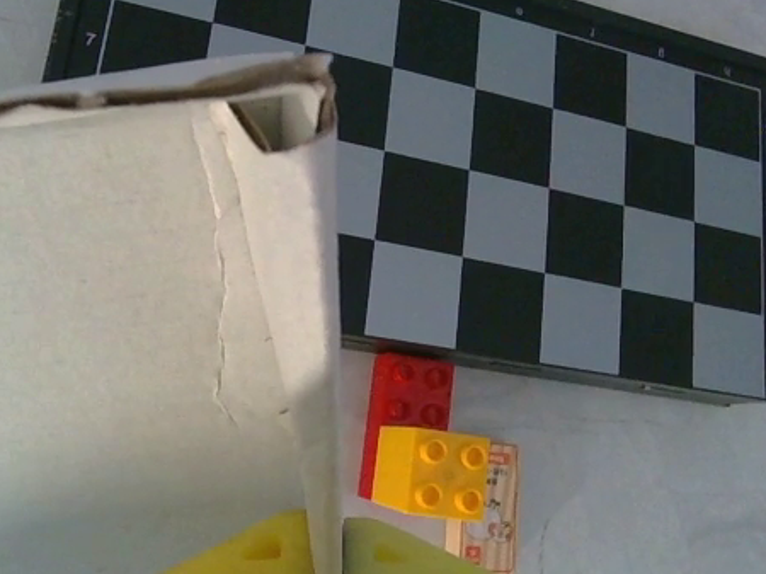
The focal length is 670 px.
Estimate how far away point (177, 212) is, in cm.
10.7
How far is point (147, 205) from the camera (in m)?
0.10
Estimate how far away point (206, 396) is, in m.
0.12
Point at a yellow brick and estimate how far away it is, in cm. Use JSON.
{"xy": [431, 470], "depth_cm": 24.8}
